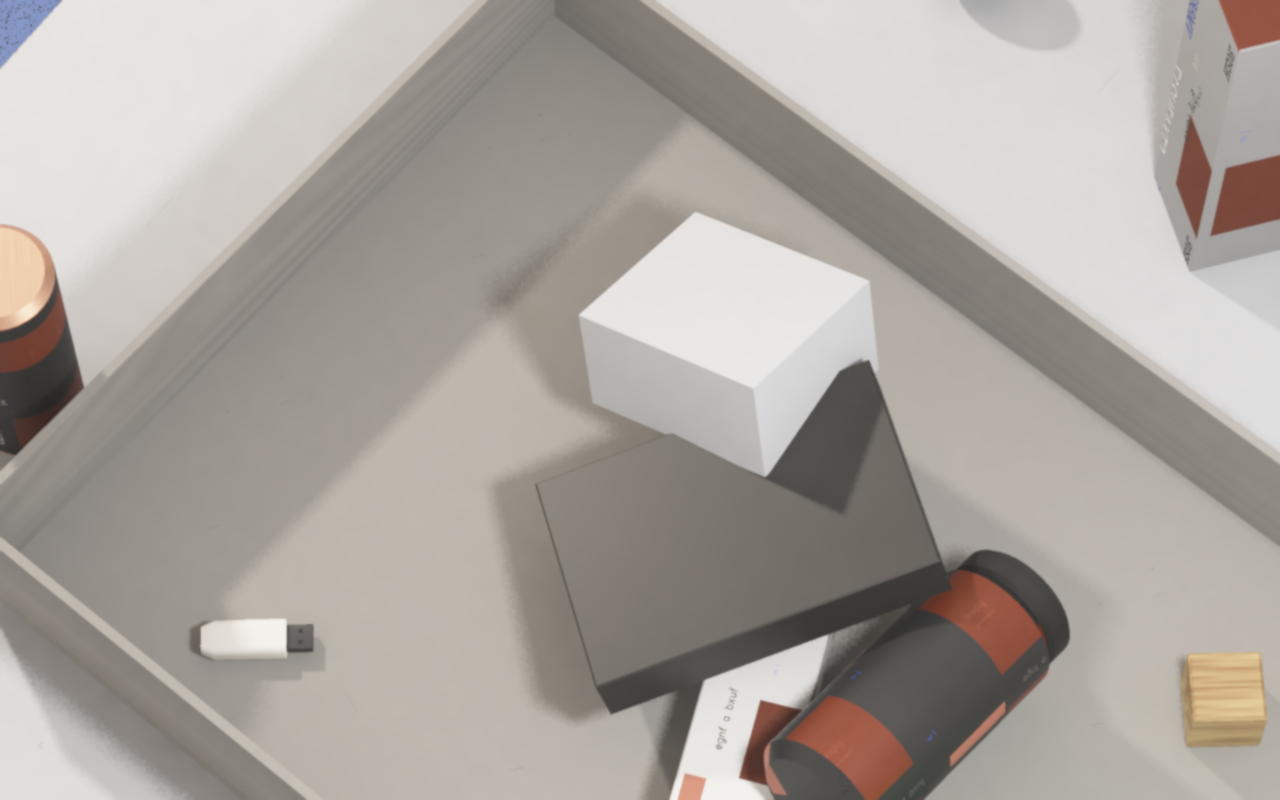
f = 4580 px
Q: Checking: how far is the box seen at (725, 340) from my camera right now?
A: about 2.01 metres
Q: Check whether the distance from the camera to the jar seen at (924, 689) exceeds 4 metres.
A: no
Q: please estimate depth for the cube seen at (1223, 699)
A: about 2.02 metres
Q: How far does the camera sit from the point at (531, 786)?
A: about 2.03 metres
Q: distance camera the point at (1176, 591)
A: about 2.08 metres
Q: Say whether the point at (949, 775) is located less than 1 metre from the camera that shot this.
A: no
